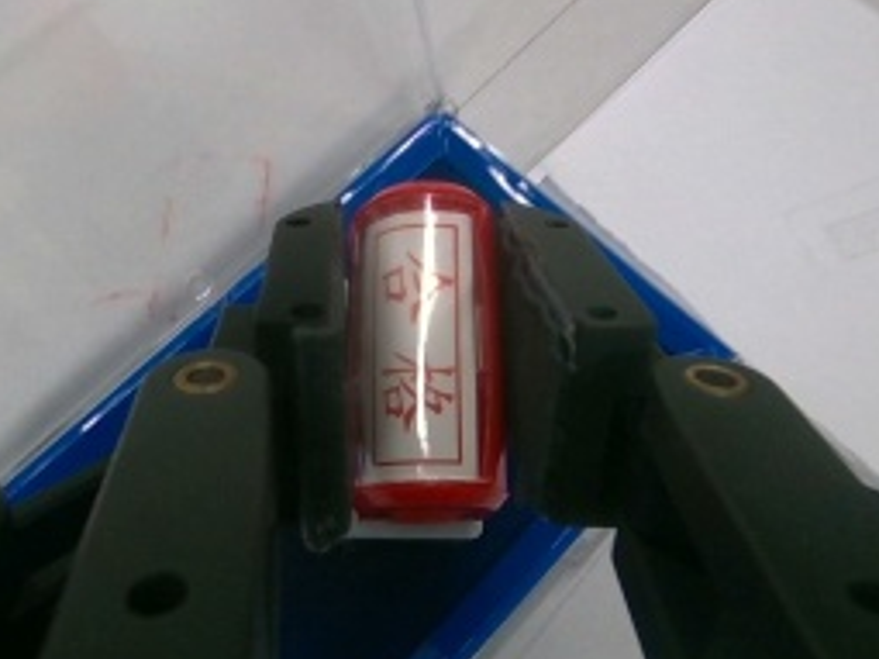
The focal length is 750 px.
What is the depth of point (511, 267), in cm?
10.5
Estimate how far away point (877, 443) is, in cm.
15.9
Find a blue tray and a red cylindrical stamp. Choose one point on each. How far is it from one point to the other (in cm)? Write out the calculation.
Blue tray: at (398, 605), depth ≈ 13.5 cm
Red cylindrical stamp: at (422, 239), depth ≈ 10.7 cm
Offset in the image plane ≈ 6.2 cm
Depth offset = 13.5 - 10.7 = 2.8 cm
Straight-line distance = √(offset in the image plane² + depth offset²) = √(6.2² + 2.8²) = 6.8 cm
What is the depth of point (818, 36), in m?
0.193
